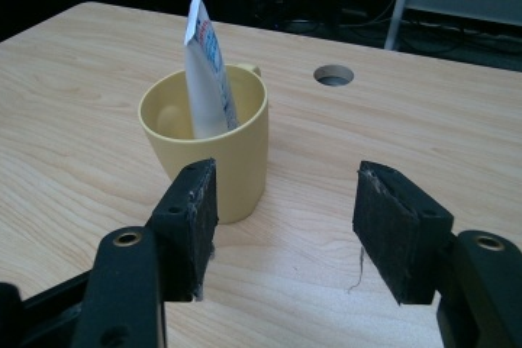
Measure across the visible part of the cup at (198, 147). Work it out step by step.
True span ≈ 7.3 cm
Endpoints: (156, 153), (267, 139)
Span in the image = √((267 - 156)² + (153 - 139)²) = 112 px
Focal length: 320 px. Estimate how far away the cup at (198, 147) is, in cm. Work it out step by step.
Distance from the camera = focal length × true span / span in the image = 320 × 7.3 / 112 = 20.9 cm
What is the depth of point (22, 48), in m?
0.509
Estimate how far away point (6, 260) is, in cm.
25.4
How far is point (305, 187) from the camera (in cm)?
28.1
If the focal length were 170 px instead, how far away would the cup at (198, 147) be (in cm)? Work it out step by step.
Distance from the camera = focal length × true span / span in the image = 170 × 7.3 / 112 = 11.1 cm
